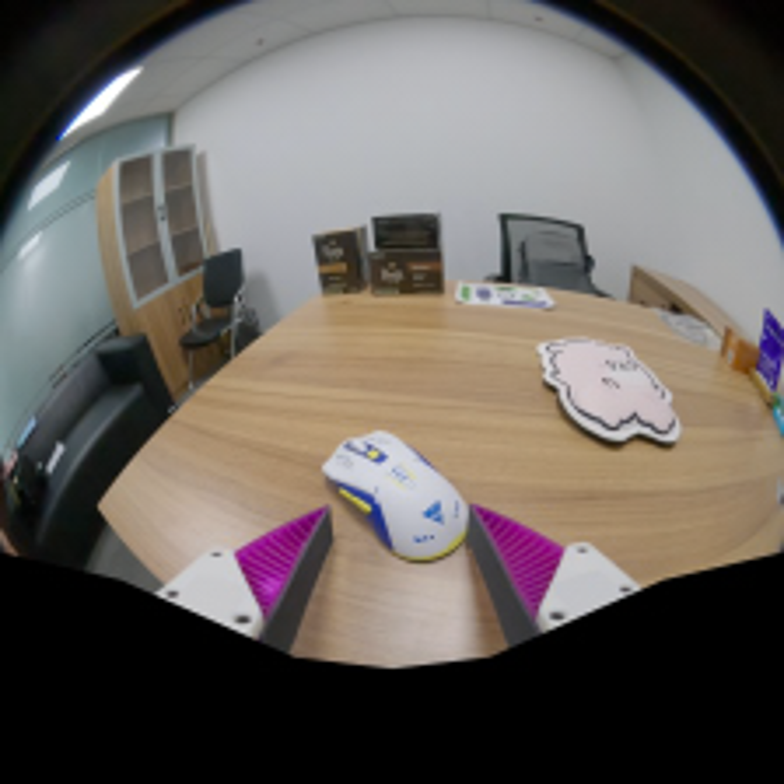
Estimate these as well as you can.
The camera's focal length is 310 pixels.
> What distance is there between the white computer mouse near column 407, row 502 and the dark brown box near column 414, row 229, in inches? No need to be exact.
21 in.
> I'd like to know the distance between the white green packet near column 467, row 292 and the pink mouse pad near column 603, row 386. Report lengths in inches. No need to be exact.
15 in.
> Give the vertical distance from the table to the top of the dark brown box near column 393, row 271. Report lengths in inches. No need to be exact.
3 in.
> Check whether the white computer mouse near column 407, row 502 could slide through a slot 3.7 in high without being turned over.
Yes.
